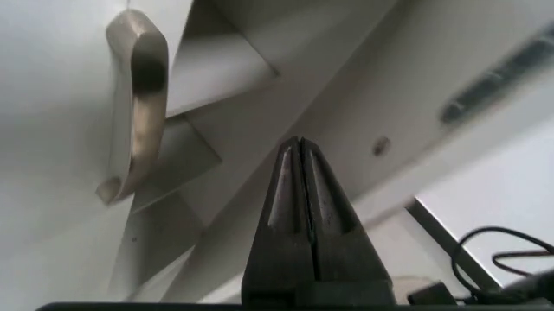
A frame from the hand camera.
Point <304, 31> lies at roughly 36 cm from the camera.
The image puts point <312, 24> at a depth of 35 cm.
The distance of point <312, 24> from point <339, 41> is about 4 cm.
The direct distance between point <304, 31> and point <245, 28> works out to 9 cm.
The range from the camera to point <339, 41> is 35 cm.
